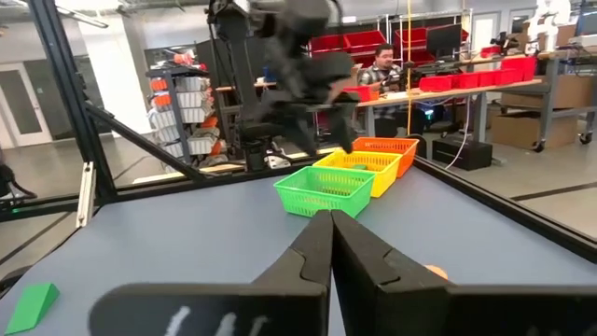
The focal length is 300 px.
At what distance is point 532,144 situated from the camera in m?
2.966

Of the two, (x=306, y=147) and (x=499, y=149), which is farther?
(x=499, y=149)

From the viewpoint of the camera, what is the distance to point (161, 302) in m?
0.035

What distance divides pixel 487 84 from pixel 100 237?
2884 millimetres

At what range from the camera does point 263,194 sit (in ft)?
2.026

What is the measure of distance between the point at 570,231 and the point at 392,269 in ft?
1.413

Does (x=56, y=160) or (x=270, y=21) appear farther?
(x=56, y=160)

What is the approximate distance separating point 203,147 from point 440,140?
231.1 centimetres

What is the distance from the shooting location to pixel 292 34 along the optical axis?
0.413m

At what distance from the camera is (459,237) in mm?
395

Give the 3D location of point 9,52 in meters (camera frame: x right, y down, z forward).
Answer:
(-3.516, -1.424, 3.625)

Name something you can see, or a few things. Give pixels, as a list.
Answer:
- person (378,67)

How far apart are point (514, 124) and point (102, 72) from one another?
5114 mm

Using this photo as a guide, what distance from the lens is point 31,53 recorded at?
3.677 metres

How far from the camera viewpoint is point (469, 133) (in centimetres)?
307.3

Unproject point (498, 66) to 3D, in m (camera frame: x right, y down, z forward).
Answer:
(1.984, -1.041, 2.998)

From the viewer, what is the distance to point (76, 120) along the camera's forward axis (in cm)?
61.6

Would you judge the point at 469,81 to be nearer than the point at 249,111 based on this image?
No
